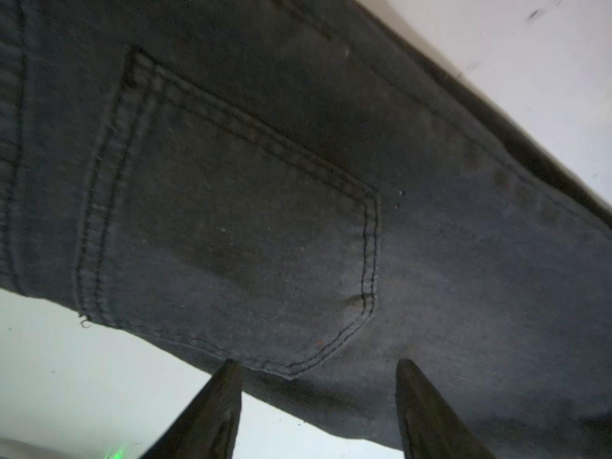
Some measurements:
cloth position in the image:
[231, 219]
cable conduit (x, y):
Not in frame
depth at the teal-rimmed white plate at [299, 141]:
Not found
